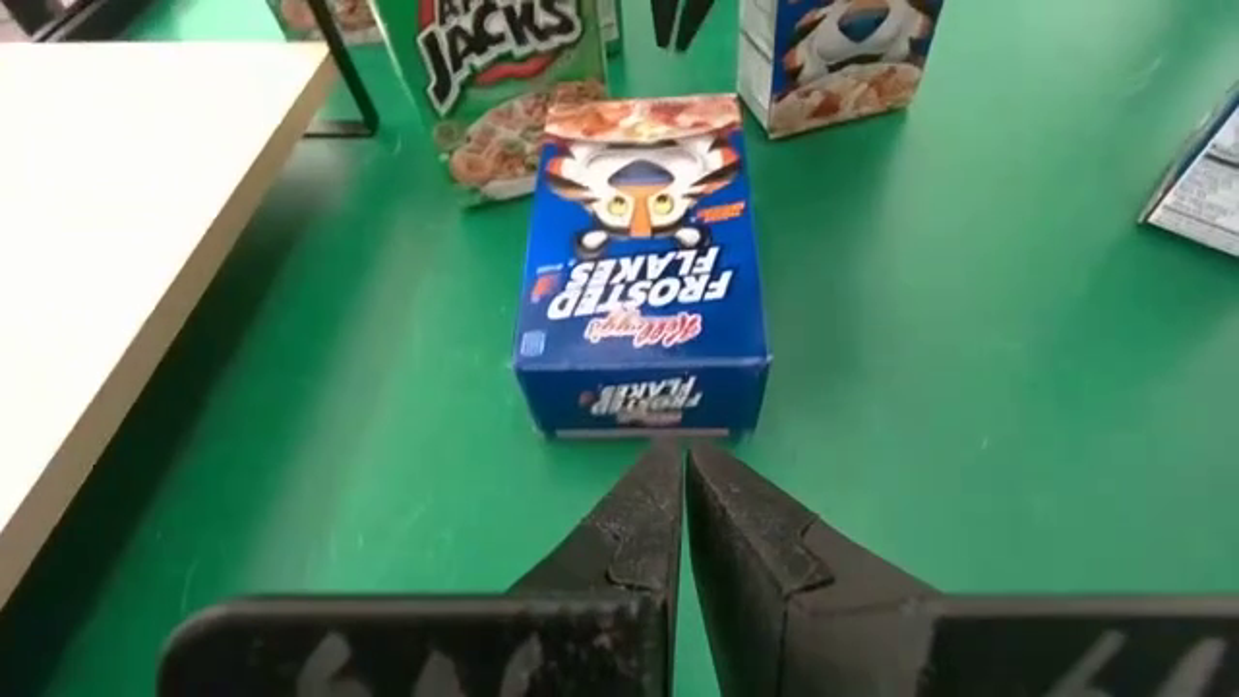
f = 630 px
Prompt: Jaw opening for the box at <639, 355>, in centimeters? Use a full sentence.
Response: Measured across, the box at <639, 355> comes to 6.8 cm.

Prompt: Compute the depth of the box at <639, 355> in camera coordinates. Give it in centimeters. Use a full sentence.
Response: From the viewpoint of this photo, the box at <639, 355> is 17.0 cm away.

